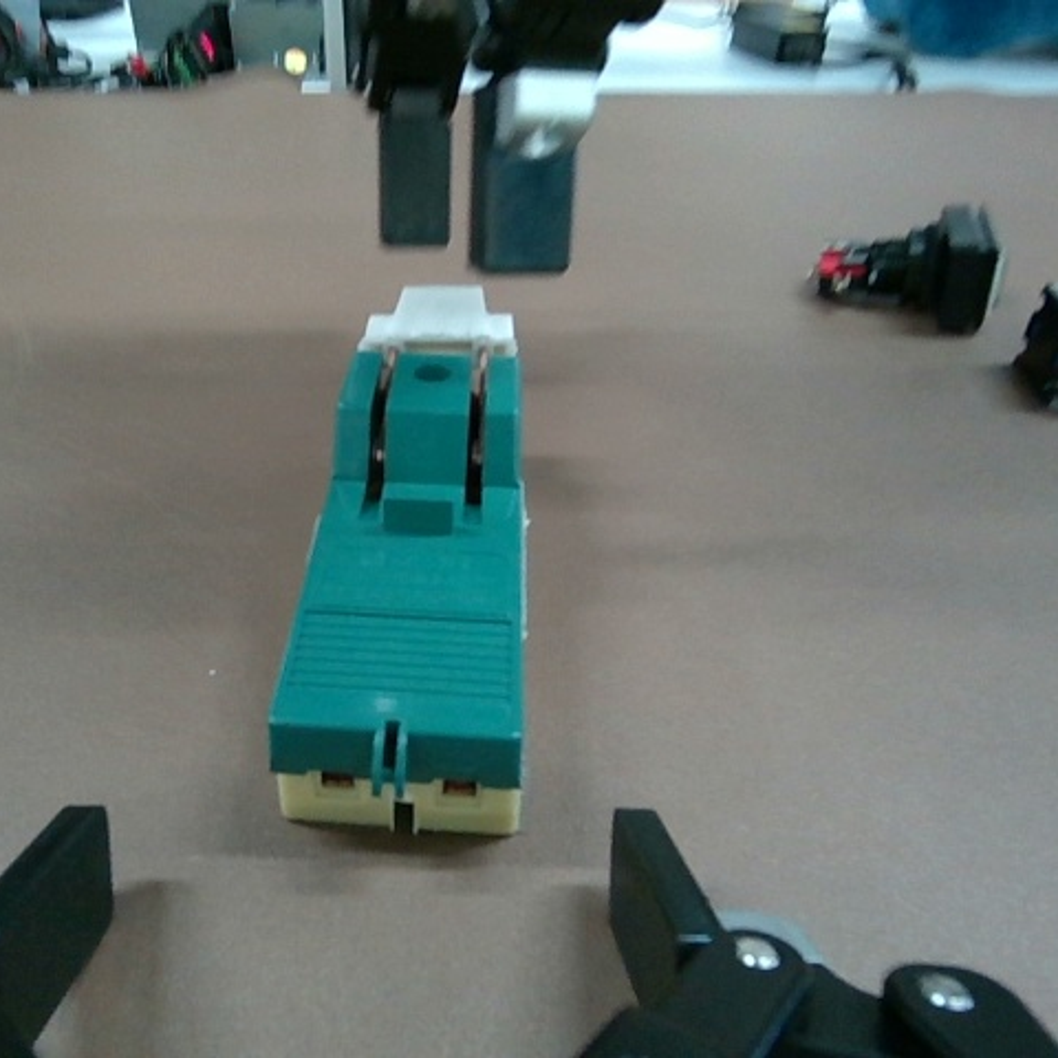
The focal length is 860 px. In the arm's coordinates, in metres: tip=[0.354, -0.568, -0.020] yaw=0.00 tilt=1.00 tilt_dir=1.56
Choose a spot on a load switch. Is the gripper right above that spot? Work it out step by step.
Load switch: at (406, 642)
Where the gripper would land: (363, 861)
Error right in the image ≈ 0.009 m
Error up in the image ≈ 0.020 m
Image right, in the arm's axes = (cos(yaw), sin(yaw)) = (cos(0.00), sin(0.00)) = (1.000, 0.000)
Image up, in the arm's axes = (-sin(yaw), cos(yaw)) = (0.000, 1.000)
Move = error right × image right + error up × image up = 0.009 × (1.000, 0.000) + 0.020 × (0.000, 1.000) = (0.009, 0.020) m
Target = tip + move = (0.354, -0.568) + (0.009, 0.020) = (0.363, -0.548) m
Distance to move = √(0.009² + 0.020²) = 0.022 m
Lined up (within 0.02 m)? 0.022 ≥ 0.02, so no
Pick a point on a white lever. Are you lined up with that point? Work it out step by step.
White lever: at (439, 322)
Where the gripper would land: (363, 861)
Error right in the image ≈ 0.018 m
Error up in the image ≈ 0.114 m
Image right, in the arm's axes = (cos(yaw), sin(yaw)) = (cos(0.00), sin(0.00)) = (1.000, 0.000)
Image up, in the arm's axes = (-sin(yaw), cos(yaw)) = (0.000, 1.000)
Move = error right × image right + error up × image up = 0.018 × (1.000, 0.000) + 0.114 × (0.000, 1.000) = (0.018, 0.114) m
Target = tip + move = (0.354, -0.568) + (0.018, 0.114) = (0.372, -0.454) m
Distance to move = √(0.018² + 0.114²) = 0.115 m
Lined up (within 0.02 m)? 0.115 ≥ 0.02, so no
